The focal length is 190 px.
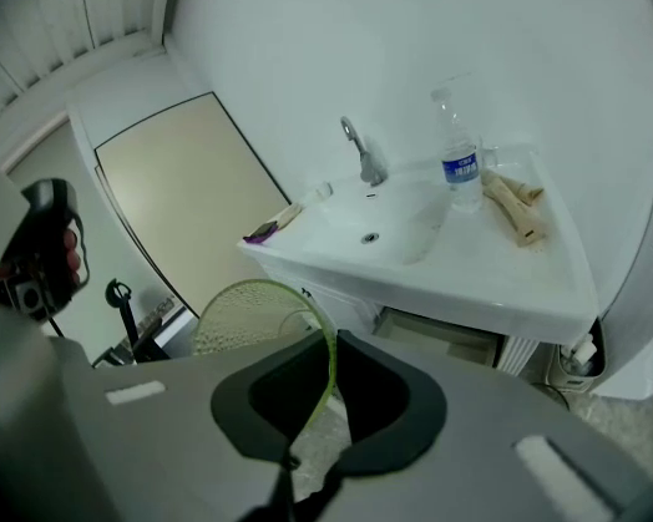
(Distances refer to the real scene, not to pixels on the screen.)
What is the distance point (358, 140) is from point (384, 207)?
24.1 centimetres

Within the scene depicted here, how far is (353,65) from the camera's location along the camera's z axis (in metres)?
0.405

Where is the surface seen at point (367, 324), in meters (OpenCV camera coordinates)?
(0.113, 0.182, 0.519)

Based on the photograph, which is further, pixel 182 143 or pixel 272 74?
pixel 182 143

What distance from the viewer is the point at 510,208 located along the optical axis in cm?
20.4

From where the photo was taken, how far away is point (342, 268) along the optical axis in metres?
0.299

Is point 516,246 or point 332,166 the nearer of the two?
point 516,246

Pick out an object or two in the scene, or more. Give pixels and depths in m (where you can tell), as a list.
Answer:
- basin [492,279]
- dish [249,317]: 0.135 m

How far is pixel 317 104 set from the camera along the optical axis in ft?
1.929

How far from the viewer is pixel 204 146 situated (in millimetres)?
937

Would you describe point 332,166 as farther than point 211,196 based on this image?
No

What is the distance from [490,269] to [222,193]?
49.20 inches

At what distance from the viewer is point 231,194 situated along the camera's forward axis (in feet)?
3.438

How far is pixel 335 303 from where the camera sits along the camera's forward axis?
1.854 feet

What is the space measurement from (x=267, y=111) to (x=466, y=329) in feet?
3.811

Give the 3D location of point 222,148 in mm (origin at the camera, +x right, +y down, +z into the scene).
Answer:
(-673, -689, 993)

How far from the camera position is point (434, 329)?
1.171ft

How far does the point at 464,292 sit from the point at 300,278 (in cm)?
50.6
